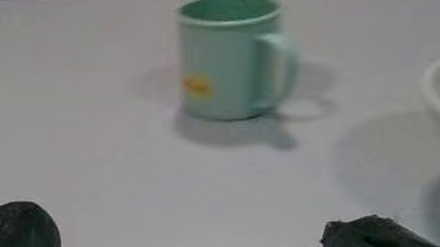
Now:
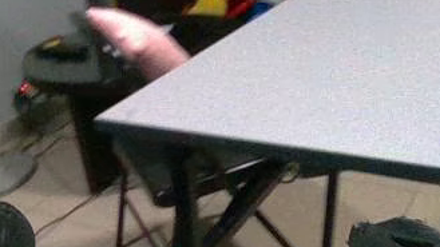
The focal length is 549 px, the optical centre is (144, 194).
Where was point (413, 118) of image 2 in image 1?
out of view
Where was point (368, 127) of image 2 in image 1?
out of view
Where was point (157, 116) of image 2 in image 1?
out of view
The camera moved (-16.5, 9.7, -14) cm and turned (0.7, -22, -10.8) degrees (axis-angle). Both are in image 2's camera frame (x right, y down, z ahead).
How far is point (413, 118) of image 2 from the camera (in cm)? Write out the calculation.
In image 1: out of view, so can't triangulate
Depth by eye ~ 45.8 cm
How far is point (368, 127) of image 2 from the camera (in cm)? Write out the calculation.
In image 1: out of view, so can't triangulate
Depth by eye ~ 45.3 cm
